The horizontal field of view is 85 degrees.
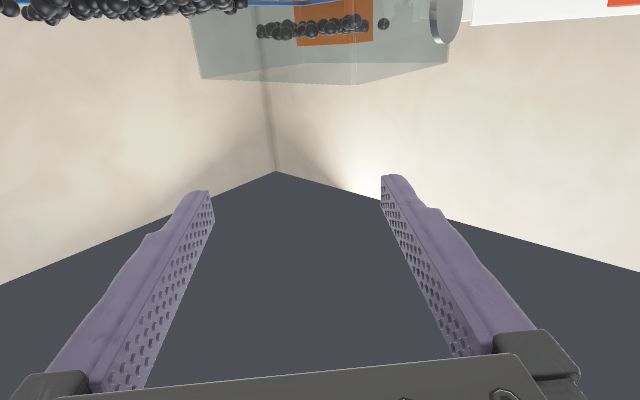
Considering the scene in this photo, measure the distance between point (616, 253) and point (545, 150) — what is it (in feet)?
1.78

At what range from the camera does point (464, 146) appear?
1.80 meters

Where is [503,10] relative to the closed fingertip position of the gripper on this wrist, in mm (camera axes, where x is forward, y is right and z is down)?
(444, 334, -333)

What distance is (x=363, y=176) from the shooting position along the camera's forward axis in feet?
7.61

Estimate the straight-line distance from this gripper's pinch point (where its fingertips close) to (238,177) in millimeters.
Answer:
2576

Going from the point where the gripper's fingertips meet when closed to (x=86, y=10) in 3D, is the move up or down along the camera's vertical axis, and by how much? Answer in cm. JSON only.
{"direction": "up", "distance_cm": 26.1}

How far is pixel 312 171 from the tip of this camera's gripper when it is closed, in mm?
2477

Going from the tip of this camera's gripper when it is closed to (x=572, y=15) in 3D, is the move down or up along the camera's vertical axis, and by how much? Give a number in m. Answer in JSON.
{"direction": "up", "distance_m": 0.293}

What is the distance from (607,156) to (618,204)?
8.40 inches

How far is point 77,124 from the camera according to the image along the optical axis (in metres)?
1.81

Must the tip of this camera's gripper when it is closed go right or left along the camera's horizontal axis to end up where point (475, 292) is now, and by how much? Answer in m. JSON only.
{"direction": "right", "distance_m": 0.051}

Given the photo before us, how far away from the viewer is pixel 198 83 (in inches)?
88.39

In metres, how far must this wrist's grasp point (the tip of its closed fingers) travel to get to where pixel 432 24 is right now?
0.31

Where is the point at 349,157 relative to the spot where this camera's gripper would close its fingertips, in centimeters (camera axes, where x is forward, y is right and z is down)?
(217.3, 21.0, -28.5)

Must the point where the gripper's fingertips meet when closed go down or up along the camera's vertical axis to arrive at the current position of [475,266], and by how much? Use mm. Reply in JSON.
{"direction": "down", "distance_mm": 20}

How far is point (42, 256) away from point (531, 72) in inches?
99.86

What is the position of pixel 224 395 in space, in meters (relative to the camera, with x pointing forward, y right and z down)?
(0.057, -0.016, 0.032)

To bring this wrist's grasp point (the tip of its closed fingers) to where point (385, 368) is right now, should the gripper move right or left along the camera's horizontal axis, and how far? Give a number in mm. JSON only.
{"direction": "right", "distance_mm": 22}

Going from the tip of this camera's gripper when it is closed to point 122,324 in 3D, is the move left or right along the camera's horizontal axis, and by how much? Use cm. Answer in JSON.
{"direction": "left", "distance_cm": 3.9}

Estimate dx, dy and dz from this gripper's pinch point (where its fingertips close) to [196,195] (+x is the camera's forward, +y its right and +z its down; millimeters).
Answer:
(-12, -44, -1)
